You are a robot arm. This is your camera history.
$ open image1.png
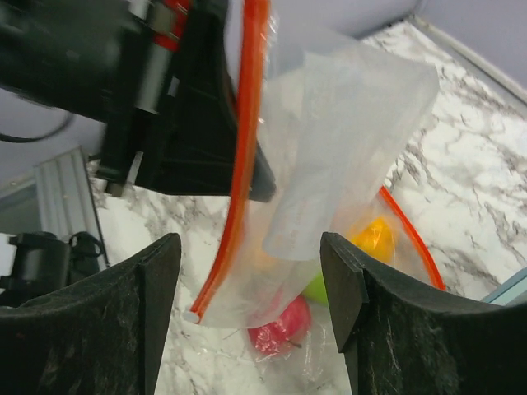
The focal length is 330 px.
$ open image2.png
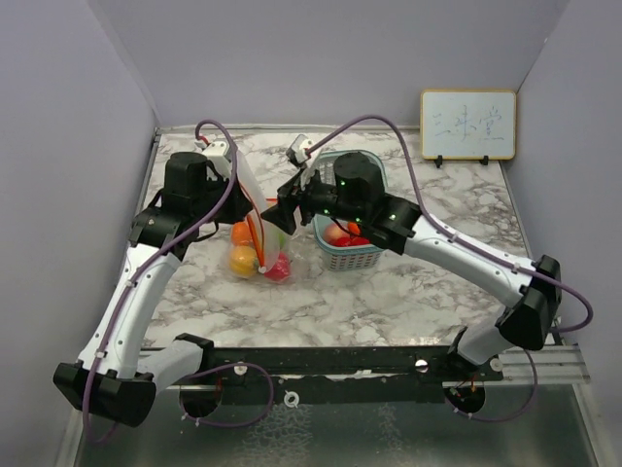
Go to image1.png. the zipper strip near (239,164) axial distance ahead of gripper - 4.3 centimeters
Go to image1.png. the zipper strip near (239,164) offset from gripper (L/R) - 0.6 centimeters left
